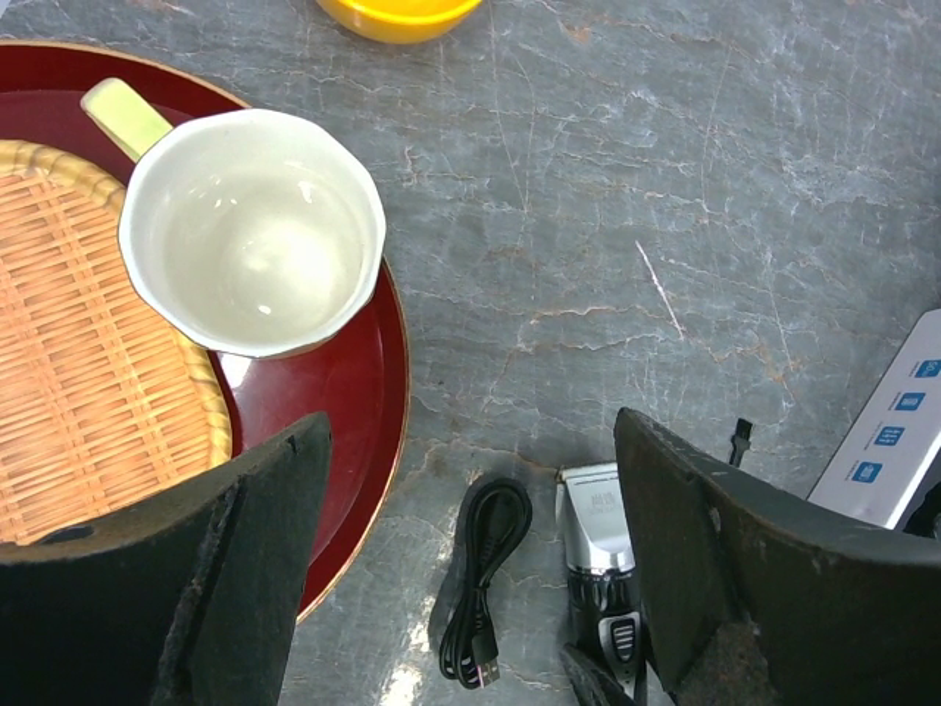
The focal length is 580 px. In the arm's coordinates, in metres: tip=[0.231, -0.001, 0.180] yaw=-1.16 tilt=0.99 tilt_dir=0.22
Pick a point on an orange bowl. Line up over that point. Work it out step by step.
Orange bowl: pixel (384, 21)
Spot straight below the gripper: (395, 415)
Offset right in the picture ≈ -0.012 m
Offset up in the picture ≈ 0.185 m
Picture right, in the arm's axes = (cos(yaw), sin(yaw)) = (cos(-1.16), sin(-1.16)) = (0.399, -0.917)
Picture up, in the arm's axes = (-sin(yaw), cos(yaw)) = (0.917, 0.399)
Move = offset right × picture right + offset up × picture up = -0.012 × (0.399, -0.917) + 0.185 × (0.917, 0.399) = (0.165, 0.085) m
Target = tip + move = (0.231, -0.001) + (0.165, 0.085) = (0.396, 0.084) m
Length of the move = √(0.165² + 0.085²) = 0.186 m
Lined up before moving (within 0.02 m)? 0.186 ≥ 0.02, so no
